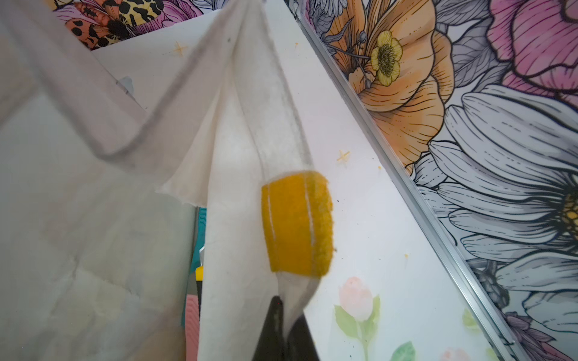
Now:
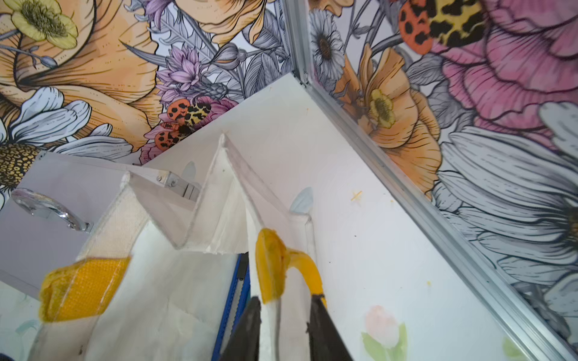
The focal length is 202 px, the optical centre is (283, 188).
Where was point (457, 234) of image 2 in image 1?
[428, 210]
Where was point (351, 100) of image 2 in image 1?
[347, 47]
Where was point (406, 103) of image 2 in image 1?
[421, 51]
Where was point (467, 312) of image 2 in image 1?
[436, 285]
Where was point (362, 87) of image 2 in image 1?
[368, 27]
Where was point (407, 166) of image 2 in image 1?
[395, 134]
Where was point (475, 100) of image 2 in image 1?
[517, 49]
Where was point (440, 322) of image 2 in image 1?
[411, 294]
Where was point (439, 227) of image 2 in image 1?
[414, 202]
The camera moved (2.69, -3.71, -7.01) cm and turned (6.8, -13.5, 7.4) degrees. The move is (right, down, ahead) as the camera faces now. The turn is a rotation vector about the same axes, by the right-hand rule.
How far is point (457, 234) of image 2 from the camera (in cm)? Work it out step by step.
Same point in image 1: (428, 210)
Lens distortion: small
With the camera's turn undone = (428, 210) rotated by (-6.8, 13.5, -7.4) degrees = (525, 216)
Parallax in x = 525 - 457 = 68 px
Pixels from centre = 525 - 283 = 242 px
Depth = (focal length * move right - pixels from centre * move ahead) / parallax = (202 * 2.69 - 242 * (-7.01)) / 68 = (543.38 - (-1696.42)) / 68 = 2239.8 / 68 = 32.9 cm
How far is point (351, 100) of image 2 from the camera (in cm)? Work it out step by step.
Same point in image 1: (347, 47)
Lens distortion: small, but non-square pixels can throw off triangulation
Estimated depth: about 42.3 cm
